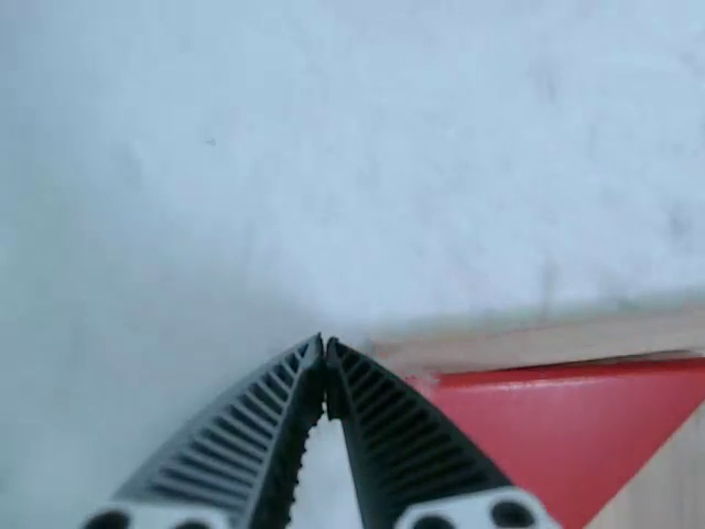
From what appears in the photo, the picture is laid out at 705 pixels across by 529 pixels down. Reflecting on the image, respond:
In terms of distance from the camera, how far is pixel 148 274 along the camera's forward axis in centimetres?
13.0

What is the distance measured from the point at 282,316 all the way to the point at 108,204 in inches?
2.11

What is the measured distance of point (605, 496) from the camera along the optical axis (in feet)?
0.43

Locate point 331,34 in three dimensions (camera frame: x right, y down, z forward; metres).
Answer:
(-0.005, -0.060, 0.129)

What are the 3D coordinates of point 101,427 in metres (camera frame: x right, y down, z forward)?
(-0.066, 0.042, 0.132)

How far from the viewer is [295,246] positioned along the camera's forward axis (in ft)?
0.43

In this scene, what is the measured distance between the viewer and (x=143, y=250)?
0.427 feet

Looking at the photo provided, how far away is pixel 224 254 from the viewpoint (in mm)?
131

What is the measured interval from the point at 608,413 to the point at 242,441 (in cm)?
9.5

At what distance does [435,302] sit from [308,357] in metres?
0.04

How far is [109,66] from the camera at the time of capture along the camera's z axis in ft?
0.42

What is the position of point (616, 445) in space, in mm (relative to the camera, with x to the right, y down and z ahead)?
(69, 46, 131)

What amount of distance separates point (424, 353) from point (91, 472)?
0.09 metres

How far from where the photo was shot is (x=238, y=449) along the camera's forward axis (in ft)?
0.29

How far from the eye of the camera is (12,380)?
0.430ft

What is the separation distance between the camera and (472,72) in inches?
5.12

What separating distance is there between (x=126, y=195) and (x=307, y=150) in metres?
0.05

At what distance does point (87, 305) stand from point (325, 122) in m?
0.08
